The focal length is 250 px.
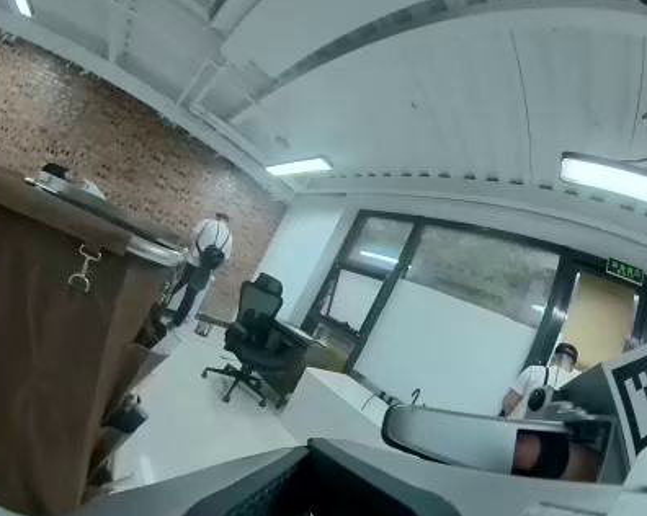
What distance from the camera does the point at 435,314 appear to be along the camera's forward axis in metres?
2.399

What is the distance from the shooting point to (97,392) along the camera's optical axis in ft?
0.801

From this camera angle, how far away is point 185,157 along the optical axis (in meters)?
3.179

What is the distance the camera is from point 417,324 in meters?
2.458

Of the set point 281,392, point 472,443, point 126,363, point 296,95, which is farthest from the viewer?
point 296,95

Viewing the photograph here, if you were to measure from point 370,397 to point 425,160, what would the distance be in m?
2.428

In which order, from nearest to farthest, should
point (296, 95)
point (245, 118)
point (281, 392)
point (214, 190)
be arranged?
1. point (281, 392)
2. point (296, 95)
3. point (245, 118)
4. point (214, 190)

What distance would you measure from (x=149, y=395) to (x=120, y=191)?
9.055 feet

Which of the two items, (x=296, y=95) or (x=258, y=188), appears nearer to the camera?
(x=296, y=95)

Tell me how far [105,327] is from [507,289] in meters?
2.746

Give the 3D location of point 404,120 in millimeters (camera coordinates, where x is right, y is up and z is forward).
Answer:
(739, 1278, 2171)

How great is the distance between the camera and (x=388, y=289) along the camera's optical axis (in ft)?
9.320

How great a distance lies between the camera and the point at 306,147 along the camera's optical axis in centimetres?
332.2

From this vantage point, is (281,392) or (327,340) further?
(327,340)

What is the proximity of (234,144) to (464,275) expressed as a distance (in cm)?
350.0

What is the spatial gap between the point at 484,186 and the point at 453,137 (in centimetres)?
57.9

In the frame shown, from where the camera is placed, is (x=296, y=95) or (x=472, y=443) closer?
(x=472, y=443)

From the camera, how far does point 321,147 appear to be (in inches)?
126.13

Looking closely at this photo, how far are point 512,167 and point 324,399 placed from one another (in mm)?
2548

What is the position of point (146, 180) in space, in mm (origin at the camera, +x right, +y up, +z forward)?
(-2330, 1151, 2869)

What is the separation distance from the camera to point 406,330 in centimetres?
249.7

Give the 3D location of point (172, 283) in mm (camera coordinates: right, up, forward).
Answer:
(-265, -36, 386)

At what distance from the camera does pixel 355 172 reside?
11.119 ft
